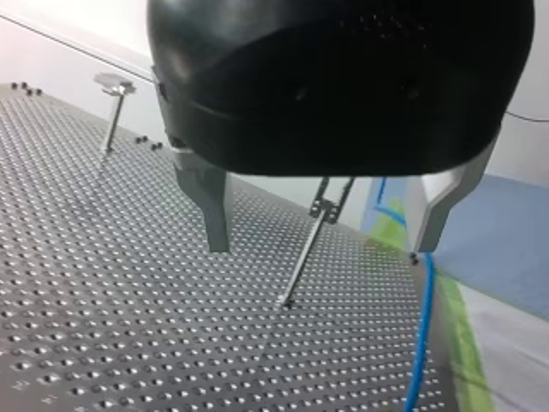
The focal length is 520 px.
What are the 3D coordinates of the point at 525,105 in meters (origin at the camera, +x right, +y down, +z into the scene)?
(0.688, -0.275, 1.435)

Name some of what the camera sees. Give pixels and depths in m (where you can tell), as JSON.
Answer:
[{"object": "green tape", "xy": [464, 342], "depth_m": 0.658}, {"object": "flat-topped post", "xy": [115, 115], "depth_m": 0.804}, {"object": "cable", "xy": [424, 327]}, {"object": "blue mat", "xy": [529, 249], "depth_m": 1.148}, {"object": "clip", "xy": [306, 253], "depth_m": 0.550}]

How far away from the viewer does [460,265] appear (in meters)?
1.10

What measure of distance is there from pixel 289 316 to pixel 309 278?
0.382 feet

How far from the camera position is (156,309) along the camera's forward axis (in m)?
0.46

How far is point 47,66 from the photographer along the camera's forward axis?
1.46m

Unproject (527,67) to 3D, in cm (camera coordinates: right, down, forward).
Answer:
(67.8, -37.0, 140.8)

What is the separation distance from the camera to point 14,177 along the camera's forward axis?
23.51 inches

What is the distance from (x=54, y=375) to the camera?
0.34m

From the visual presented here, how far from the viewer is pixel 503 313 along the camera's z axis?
33.10 inches

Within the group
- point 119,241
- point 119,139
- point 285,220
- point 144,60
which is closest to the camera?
point 119,241

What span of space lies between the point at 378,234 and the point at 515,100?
2.455 feet

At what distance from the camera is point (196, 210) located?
0.73 meters

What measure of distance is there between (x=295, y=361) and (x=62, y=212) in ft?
0.97

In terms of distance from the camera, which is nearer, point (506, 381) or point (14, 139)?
point (506, 381)

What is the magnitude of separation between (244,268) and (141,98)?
3.130 ft

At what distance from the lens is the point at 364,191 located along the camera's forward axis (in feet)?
4.33
